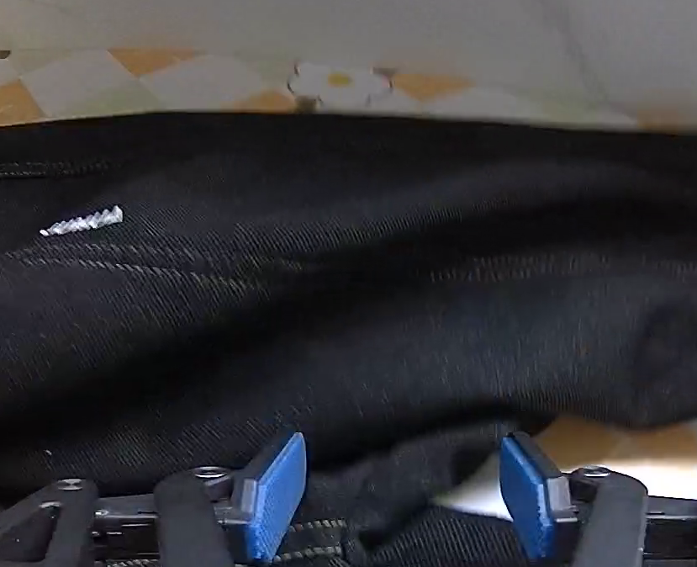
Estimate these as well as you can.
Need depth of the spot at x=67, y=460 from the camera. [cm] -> It's about 15.1cm away.
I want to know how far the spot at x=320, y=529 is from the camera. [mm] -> That's 140mm.
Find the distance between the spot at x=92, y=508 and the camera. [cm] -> 8.8cm.
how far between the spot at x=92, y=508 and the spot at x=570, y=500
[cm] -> ~7.8cm
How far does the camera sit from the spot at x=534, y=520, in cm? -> 9.7cm or so.
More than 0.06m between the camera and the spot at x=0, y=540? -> yes
